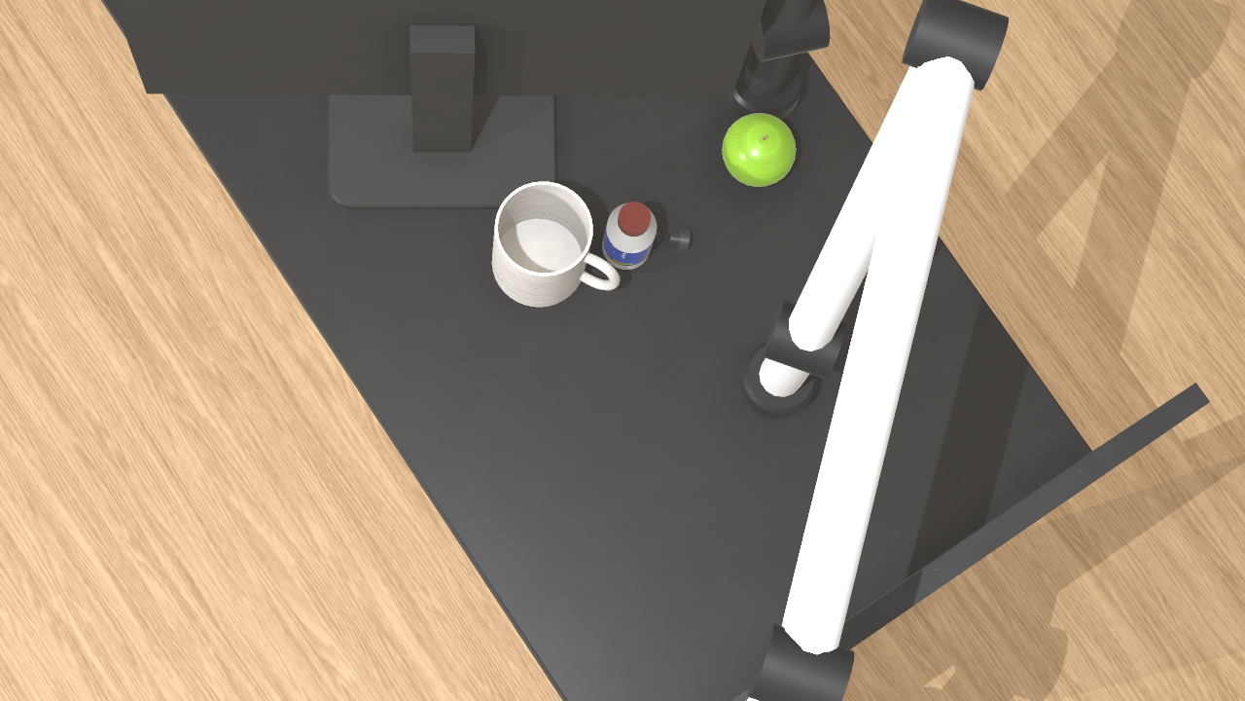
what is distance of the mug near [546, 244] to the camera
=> 2.2 meters
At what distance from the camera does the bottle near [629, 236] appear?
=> 2.1 meters
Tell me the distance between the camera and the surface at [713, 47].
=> 2.0 meters
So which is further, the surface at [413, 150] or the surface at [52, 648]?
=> the surface at [52, 648]
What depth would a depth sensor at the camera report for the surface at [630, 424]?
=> 2.2 meters
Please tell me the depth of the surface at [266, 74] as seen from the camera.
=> 2.1 meters
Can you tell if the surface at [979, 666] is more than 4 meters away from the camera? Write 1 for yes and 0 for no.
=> 0
